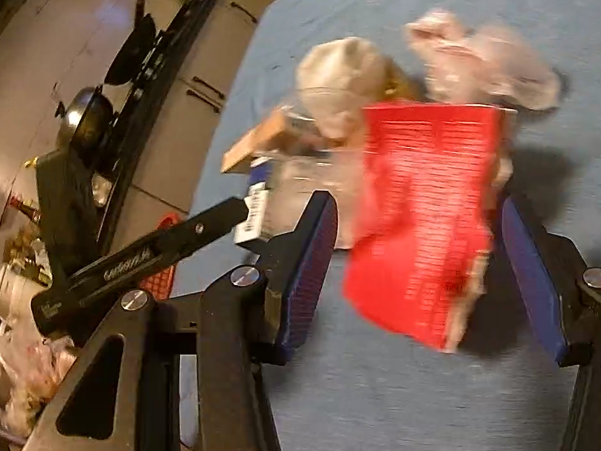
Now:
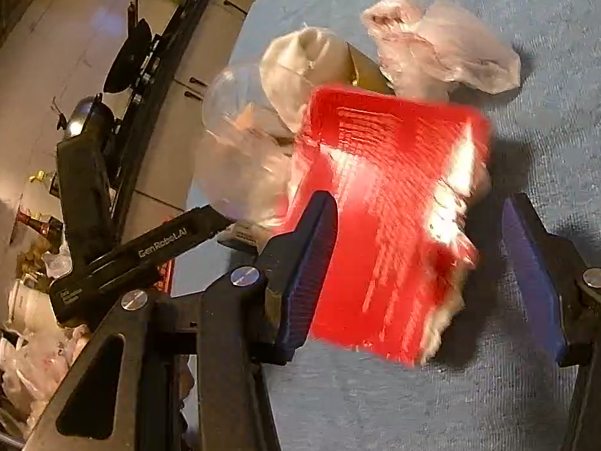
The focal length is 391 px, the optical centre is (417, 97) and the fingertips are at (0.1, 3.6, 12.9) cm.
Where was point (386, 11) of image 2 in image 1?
[432, 27]
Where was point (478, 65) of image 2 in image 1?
[520, 82]
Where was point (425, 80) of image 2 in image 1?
[472, 92]
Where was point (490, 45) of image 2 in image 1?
[532, 65]
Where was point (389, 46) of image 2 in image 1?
[441, 58]
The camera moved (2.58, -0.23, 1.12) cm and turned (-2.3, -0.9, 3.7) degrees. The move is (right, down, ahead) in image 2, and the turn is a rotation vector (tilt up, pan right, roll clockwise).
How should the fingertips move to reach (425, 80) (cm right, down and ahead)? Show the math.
Same point in image 1: (472, 92)
Lens distortion: small
Corrected for the turn = (472, 92) rotated by (2.3, 0.9, -3.7) degrees = (477, 73)
Parallax in x = 477 - 425 = 52 px
Pixels from centre = 477 - 417 = 60 px
Depth = (focal length · move right - pixels from centre · move ahead) / parallax = (391 · 2.58 - 60 · 1.12) / 52 = (1008.78 - 67.2) / 52 = 941.58 / 52 = 18.1 cm
Right of the camera = (x - centre x) · depth / focal length = (425 - 417) · 18.1 / 391 = 0.4 cm
Down from the camera = (y - centre y) · depth / focal length = (80 - 97) · 18.1 / 391 = -0.8 cm
From the fingertips = (right, down, depth) - fingertips = (0.4, -0.8, 18.1) - (0.1, 3.6, 12.9) = (0.3, -4.4, 5.2) cm
Between the fingers? no
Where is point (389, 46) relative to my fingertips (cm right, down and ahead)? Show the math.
Same point in image 1: (441, 58)
Lens distortion: small
Corrected for the turn = (441, 58) rotated by (2.3, 0.9, -3.7) degrees = (444, 40)
Parallax in x = 444 - 389 = 55 px
Pixels from centre = 444 - 417 = 27 px
Depth = (focal length · move right - pixels from centre · move ahead) / parallax = (391 · 2.58 - 27 · 1.12) / 55 = (1008.78 - 30.24) / 55 = 978.54 / 55 = 17.8 cm
Right of the camera = (x - centre x) · depth / focal length = (389 - 417) · 17.8 / 391 = -1.3 cm
Down from the camera = (y - centre y) · depth / focal length = (46 - 97) · 17.8 / 391 = -2.3 cm
From the fingertips = (right, down, depth) - fingertips = (-1.3, -2.3, 17.8) - (0.1, 3.6, 12.9) = (-1.4, -5.9, 4.9) cm
Between the fingers? no
